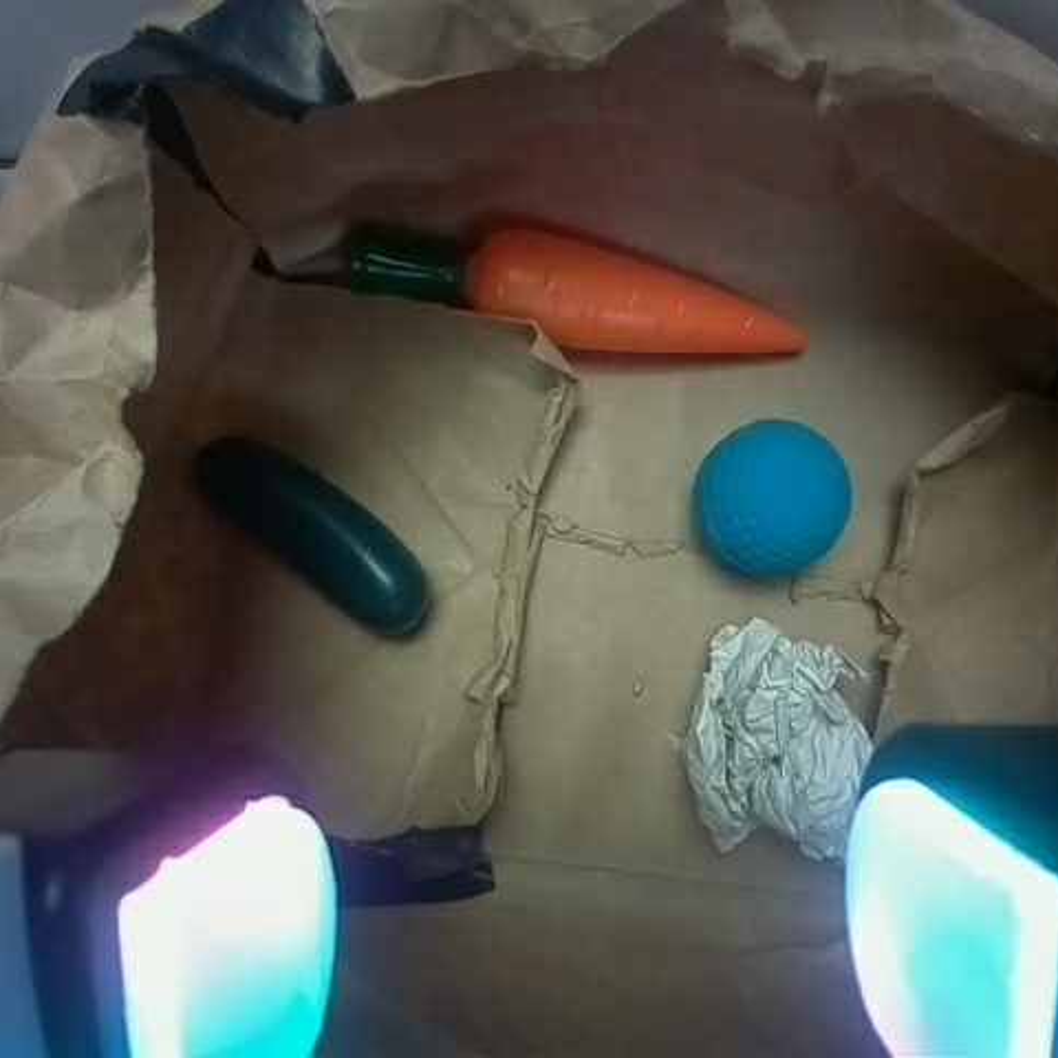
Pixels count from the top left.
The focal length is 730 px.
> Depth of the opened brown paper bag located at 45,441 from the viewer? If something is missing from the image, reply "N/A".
Somewhere near 10.1 cm.
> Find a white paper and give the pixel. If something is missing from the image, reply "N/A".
781,735
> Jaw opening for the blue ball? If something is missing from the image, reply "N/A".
Approximately 3.9 cm.
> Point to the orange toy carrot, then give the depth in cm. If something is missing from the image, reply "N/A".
629,294, 19.3 cm
